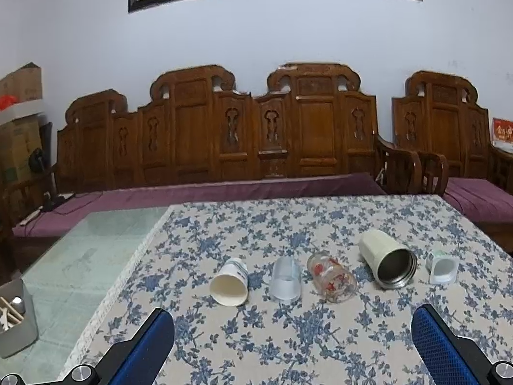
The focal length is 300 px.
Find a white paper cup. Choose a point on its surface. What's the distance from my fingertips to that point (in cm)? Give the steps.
Where the fingertips would meet: at (293, 302), depth ≈ 13.1 cm
White paper cup: at (228, 288), depth ≈ 52.1 cm
Ahead = object depth - fingertip depth = 52.1 - 13.1 = 39.0 cm
Right of the fingertips ≈ -11.8 cm
Down from the fingertips ≈ 7.9 cm
Total distance = √(ahead² + right² + down²) = √(39.0² + (-11.8)² + 7.9²) = 41.5 cm
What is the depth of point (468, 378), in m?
0.068
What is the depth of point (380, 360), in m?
0.406
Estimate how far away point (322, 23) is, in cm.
139.5
